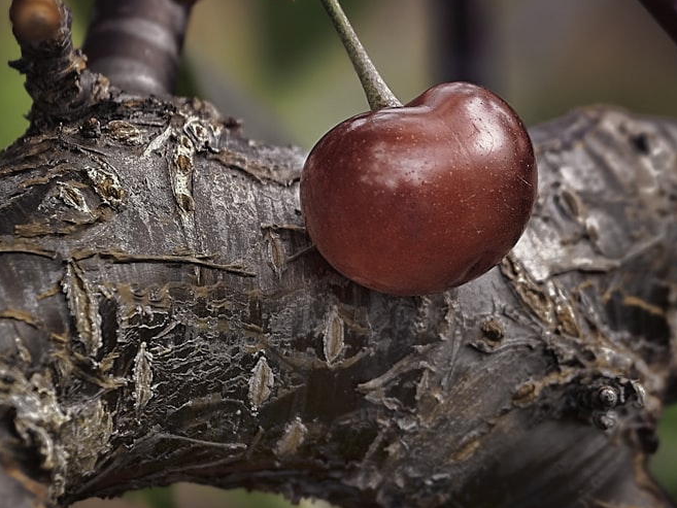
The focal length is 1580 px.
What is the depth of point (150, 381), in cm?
14.5
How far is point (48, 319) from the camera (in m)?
0.139
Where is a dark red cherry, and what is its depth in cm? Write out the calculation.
Position in the image: (421, 190)
Endpoints: (310, 235), (531, 144)
Span in the image = √((531 - 310)² + (235 - 144)²) = 239 px
Real span ≈ 2.1 cm
Depth = focal length × real span / span in the image = 1580 × 2.1 / 239 = 13.9 cm
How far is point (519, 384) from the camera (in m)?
0.162
